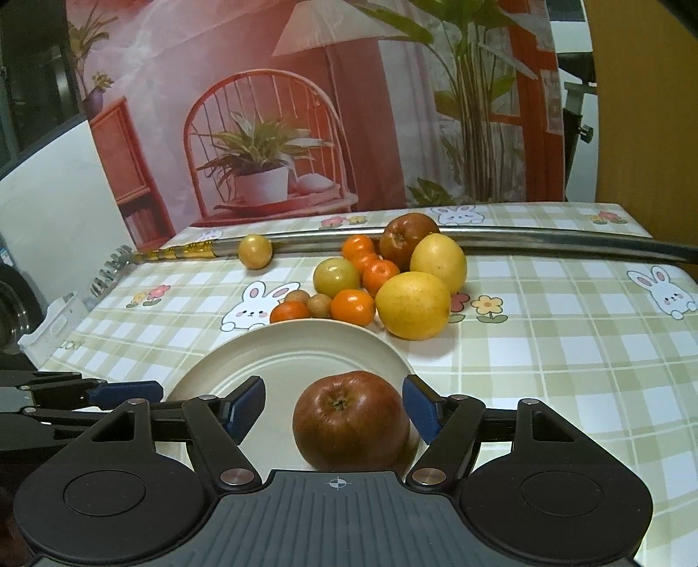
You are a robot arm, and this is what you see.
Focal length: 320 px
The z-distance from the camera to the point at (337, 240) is 420 millimeters.
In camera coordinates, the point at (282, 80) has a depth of 581 millimeters.
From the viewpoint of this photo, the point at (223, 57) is 553 millimeters away.
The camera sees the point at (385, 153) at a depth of 658 millimeters.
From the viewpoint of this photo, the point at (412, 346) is 269 millimeters away.
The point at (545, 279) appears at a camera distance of 294 millimeters.
